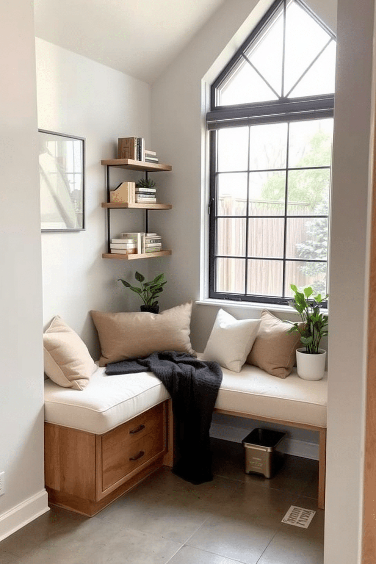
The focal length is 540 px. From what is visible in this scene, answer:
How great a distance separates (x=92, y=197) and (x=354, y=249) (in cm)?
215

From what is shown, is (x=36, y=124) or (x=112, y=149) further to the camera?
(x=112, y=149)

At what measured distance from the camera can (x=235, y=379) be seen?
10.8 ft

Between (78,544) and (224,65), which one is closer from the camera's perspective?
(78,544)

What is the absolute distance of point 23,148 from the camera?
259cm

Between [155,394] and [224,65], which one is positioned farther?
[224,65]

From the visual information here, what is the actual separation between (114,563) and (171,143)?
9.06 ft

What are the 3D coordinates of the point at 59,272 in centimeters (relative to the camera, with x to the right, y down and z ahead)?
(-78, -6, 331)

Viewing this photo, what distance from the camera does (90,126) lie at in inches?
137

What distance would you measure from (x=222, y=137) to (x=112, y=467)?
2.37 meters

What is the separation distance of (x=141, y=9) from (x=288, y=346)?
2255 millimetres

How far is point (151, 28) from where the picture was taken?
3.47 m

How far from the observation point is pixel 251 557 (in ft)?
8.12

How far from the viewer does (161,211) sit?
407 cm

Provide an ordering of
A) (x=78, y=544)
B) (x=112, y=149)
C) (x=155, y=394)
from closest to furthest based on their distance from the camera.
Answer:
(x=78, y=544) → (x=155, y=394) → (x=112, y=149)

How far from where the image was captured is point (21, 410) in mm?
2680

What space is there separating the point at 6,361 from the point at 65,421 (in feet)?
1.50

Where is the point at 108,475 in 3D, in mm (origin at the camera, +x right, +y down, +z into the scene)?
(-416, 1017, 2842)

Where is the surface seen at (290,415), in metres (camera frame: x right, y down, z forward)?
(0.56, 0.74, 2.99)

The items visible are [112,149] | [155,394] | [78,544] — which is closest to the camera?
[78,544]

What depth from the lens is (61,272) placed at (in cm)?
333

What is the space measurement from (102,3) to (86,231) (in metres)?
1.34

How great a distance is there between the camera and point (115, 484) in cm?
290
